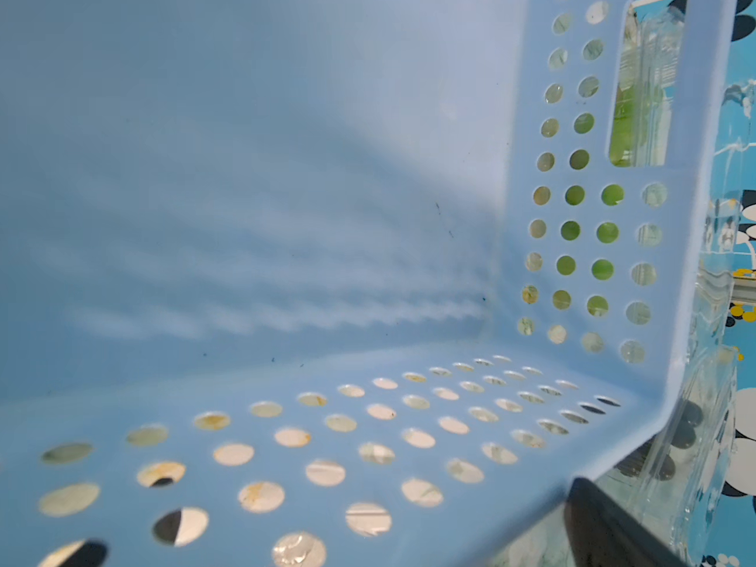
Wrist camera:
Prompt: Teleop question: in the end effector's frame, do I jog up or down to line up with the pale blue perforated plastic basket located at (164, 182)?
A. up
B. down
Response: A

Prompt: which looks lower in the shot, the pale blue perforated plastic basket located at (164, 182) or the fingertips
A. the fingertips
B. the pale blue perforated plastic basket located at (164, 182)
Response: A

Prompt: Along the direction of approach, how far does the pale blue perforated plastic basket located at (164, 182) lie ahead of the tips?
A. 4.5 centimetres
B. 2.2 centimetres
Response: A

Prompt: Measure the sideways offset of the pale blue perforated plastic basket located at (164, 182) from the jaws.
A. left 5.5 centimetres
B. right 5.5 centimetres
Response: A

